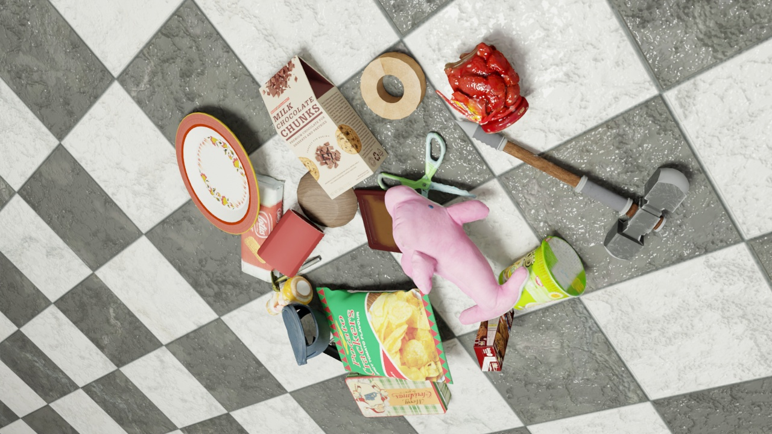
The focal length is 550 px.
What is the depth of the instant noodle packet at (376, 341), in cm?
104.3
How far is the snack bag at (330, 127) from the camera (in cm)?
87.1
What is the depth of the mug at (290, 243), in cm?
100.0
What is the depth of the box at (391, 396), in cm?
115.2
